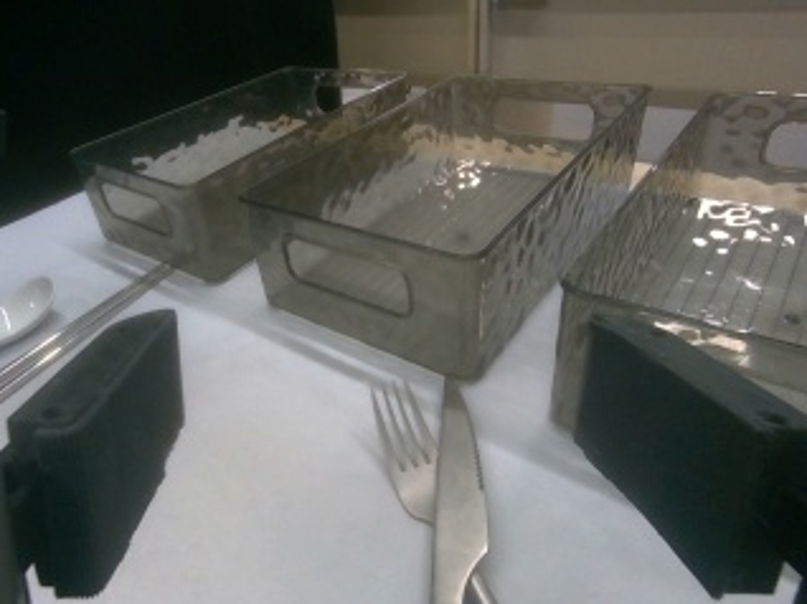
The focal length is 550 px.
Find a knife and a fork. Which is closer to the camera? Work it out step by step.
Knife: pixel (463, 496), depth ~ 22.1 cm
Fork: pixel (409, 445), depth ~ 25.4 cm
Compare the depths: 22.1 < 25.4
Closer: knife
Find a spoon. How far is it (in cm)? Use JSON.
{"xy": [19, 315], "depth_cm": 39.2}
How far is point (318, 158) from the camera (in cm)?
36.4
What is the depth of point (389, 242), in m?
0.256
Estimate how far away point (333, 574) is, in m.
0.211
